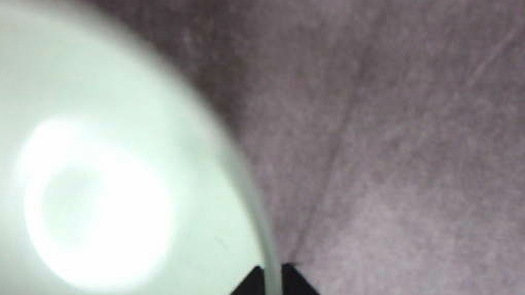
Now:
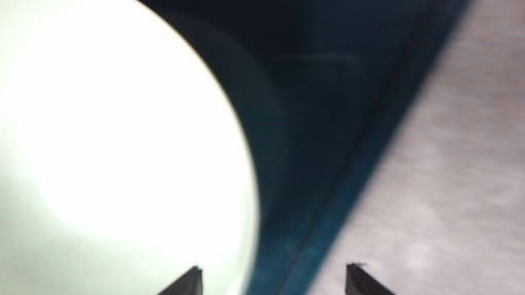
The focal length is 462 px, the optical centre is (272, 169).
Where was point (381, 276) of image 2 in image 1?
out of view
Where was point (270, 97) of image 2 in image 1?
out of view
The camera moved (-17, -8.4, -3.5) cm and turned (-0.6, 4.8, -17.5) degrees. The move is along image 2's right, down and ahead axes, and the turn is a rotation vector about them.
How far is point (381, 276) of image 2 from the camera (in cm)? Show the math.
Same point in image 1: out of view, so can't triangulate
Estimated depth ≈ 19.3 cm
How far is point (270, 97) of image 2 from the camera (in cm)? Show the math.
Same point in image 1: out of view, so can't triangulate
Estimated depth ≈ 17.9 cm
